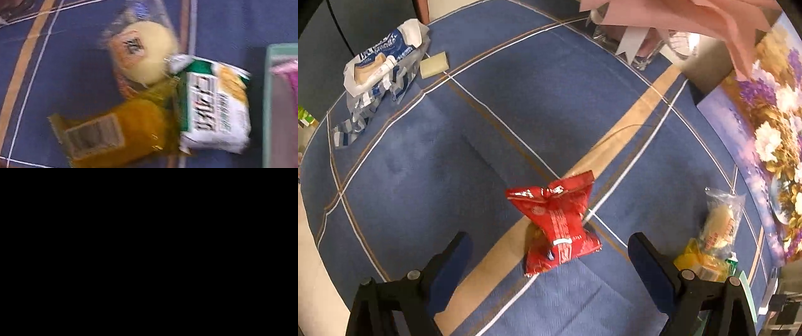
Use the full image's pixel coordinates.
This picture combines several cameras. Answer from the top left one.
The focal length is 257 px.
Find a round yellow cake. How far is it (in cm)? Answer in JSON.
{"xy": [145, 53], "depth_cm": 19.9}
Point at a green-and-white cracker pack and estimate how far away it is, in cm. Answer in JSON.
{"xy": [214, 112], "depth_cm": 16.8}
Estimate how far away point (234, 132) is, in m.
0.167
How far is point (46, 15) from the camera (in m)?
0.346
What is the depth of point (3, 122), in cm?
27.9
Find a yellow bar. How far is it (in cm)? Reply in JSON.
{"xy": [118, 137], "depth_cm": 17.3}
